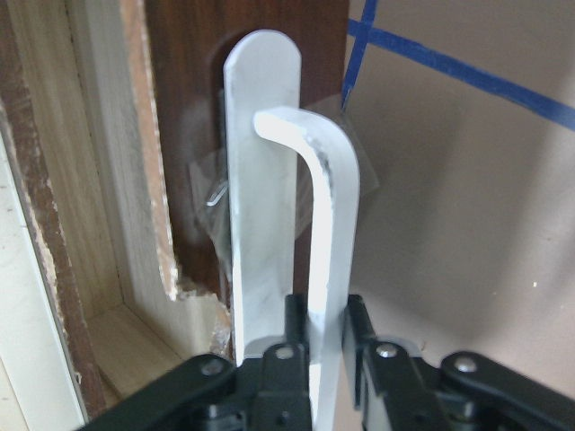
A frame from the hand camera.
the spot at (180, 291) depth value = 13 cm
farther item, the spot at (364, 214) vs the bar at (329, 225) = the spot at (364, 214)
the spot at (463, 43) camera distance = 24 cm
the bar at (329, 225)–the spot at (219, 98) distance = 5 cm
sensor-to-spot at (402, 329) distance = 34 cm
